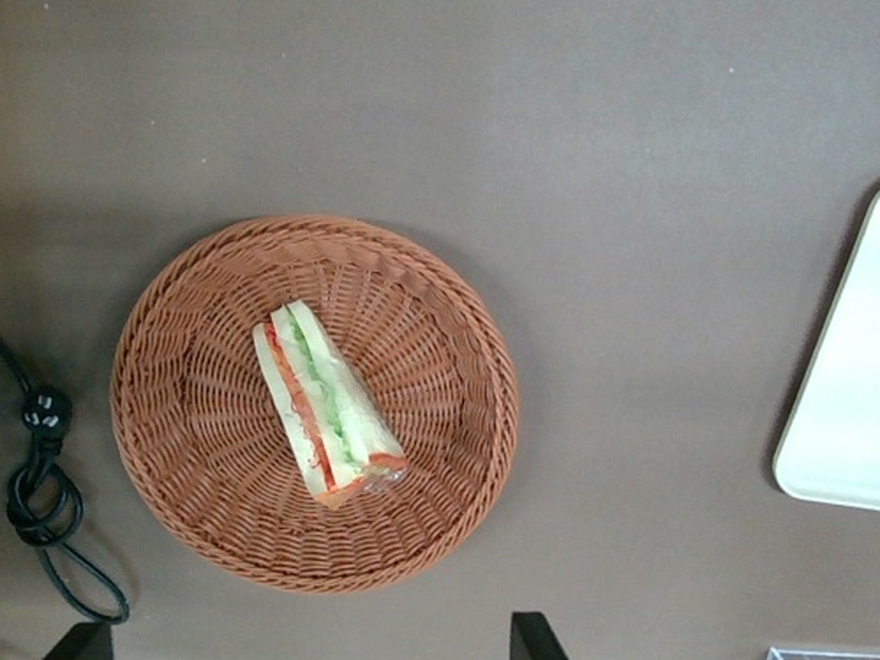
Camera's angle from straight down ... 15 deg
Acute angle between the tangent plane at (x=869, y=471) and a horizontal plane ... 1 deg
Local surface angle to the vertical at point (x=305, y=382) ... 37 deg
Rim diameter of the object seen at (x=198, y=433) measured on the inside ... 27.2 cm
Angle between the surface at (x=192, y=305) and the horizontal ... 62 deg
